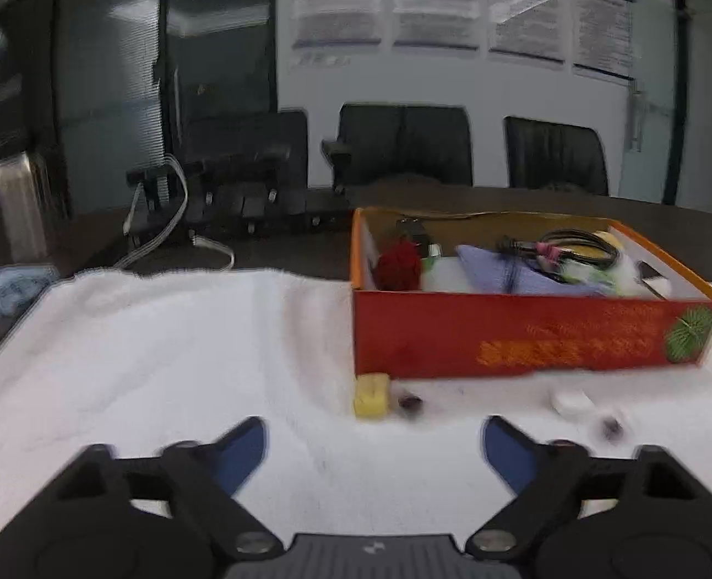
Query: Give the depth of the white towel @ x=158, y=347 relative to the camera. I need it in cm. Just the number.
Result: 33
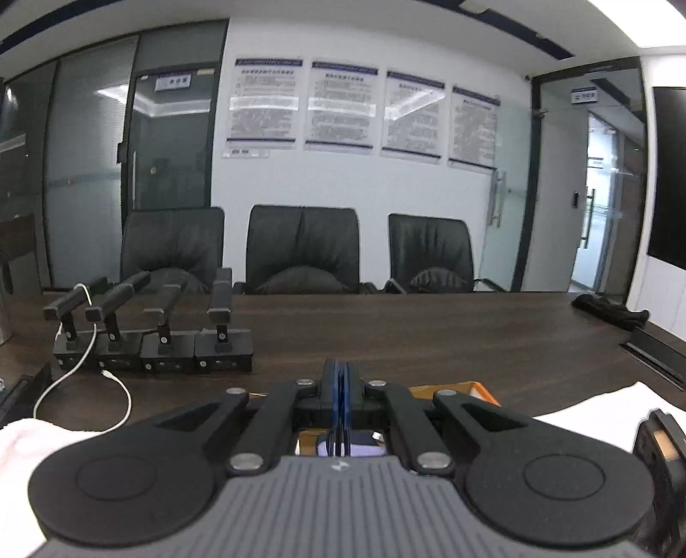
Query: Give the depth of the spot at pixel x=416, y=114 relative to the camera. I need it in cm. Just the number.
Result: 258
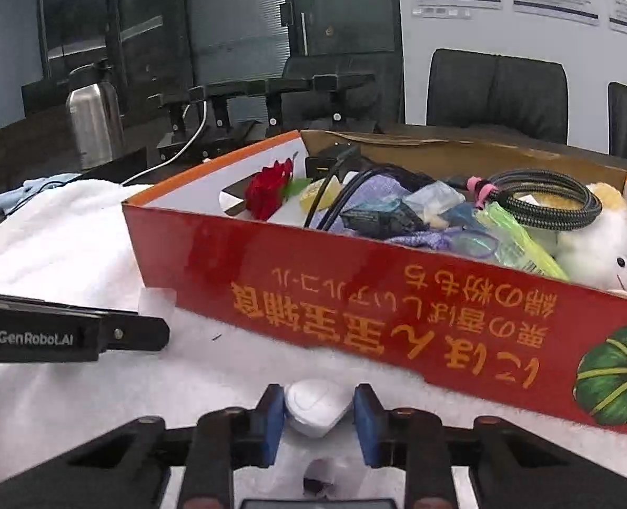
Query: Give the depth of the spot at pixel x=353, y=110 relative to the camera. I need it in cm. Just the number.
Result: 136
